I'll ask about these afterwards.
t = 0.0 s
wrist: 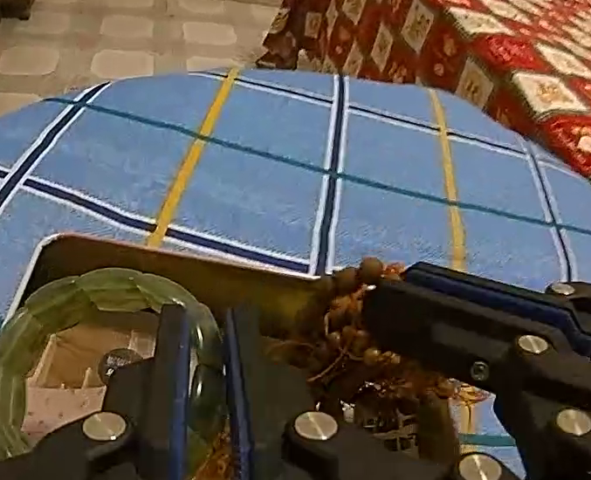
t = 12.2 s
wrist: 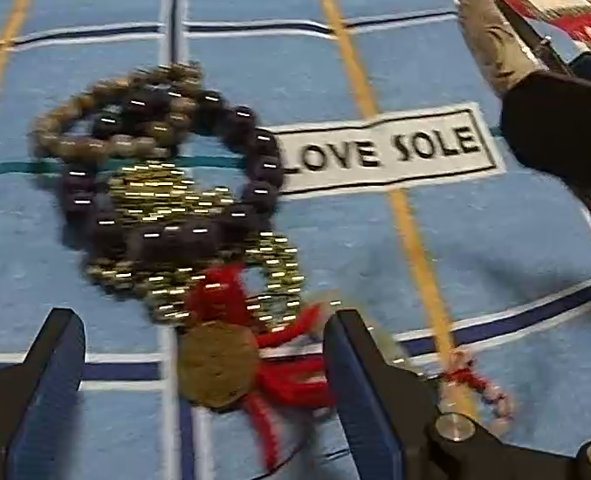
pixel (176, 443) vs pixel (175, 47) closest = pixel (176, 443)
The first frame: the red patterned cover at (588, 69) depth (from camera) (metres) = 0.66
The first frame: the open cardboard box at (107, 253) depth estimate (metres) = 0.19
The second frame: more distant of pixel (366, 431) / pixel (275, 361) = pixel (275, 361)
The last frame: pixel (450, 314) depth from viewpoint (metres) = 0.17
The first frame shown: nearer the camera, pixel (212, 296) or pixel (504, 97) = pixel (212, 296)
